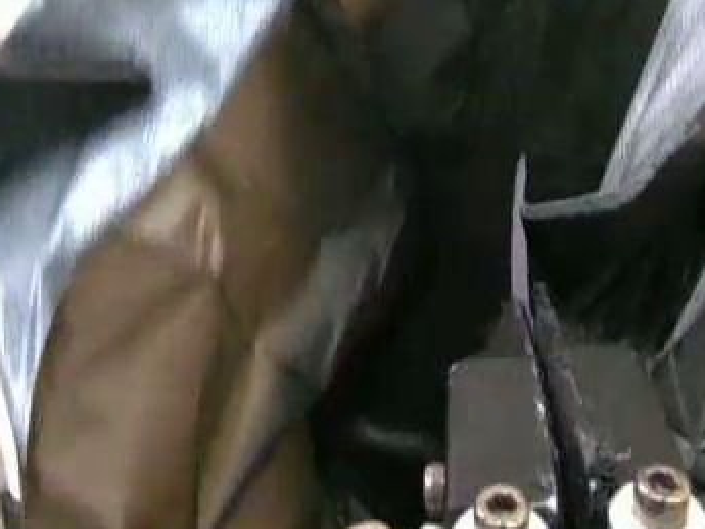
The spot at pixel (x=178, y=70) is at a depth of 17.4 centimetres.
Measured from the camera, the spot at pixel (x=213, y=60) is 17.4 centimetres away.
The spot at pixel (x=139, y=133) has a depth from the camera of 17.0 centimetres.
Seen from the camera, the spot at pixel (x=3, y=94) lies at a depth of 14.9 centimetres.
